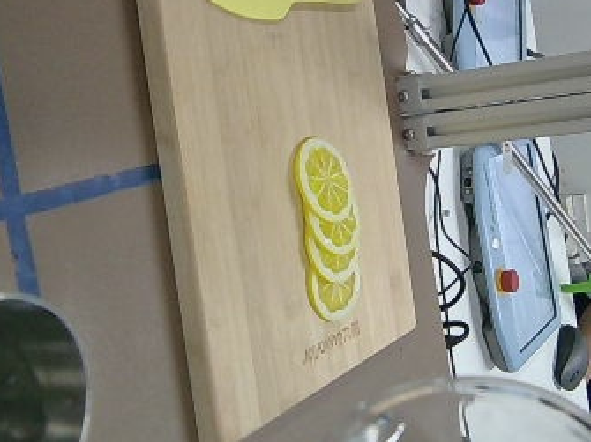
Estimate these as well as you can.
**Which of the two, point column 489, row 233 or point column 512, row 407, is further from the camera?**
point column 489, row 233

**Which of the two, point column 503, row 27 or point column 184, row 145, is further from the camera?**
point column 503, row 27

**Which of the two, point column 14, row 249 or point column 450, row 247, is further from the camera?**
point column 450, row 247

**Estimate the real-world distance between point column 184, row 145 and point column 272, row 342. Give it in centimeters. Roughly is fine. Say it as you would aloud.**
fourteen centimetres

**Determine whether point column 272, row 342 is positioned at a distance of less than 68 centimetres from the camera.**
yes

